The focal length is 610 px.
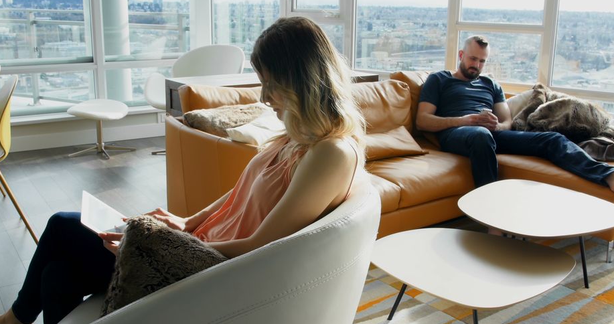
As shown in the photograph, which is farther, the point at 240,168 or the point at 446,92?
the point at 446,92

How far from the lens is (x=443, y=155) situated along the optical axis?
3.51m

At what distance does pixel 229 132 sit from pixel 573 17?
280 cm

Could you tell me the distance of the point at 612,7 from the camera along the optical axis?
406 cm

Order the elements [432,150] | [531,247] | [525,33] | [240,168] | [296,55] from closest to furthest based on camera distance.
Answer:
[296,55]
[531,247]
[240,168]
[432,150]
[525,33]

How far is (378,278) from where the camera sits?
2833 mm

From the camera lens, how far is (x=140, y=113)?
5825 millimetres

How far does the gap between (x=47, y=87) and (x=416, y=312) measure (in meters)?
4.27

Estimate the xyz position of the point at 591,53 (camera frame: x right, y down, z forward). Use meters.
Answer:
(1.97, -0.75, 4.21)

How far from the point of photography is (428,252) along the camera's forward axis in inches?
87.4

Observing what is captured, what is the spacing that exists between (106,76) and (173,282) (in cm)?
499

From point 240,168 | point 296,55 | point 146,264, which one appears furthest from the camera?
point 240,168

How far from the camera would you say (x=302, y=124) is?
1456 mm

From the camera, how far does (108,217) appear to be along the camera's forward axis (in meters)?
1.82

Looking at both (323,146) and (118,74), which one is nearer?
(323,146)

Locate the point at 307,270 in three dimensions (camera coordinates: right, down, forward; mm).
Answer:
(1, 205, 1160)

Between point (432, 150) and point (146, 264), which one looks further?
point (432, 150)

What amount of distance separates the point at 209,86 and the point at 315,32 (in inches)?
77.1

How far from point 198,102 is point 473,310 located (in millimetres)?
1815

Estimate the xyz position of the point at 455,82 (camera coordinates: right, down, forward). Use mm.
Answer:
(951, -508, 3911)

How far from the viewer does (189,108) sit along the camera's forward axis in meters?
3.20

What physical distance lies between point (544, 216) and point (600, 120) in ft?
4.44

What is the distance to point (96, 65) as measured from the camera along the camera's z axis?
567 centimetres
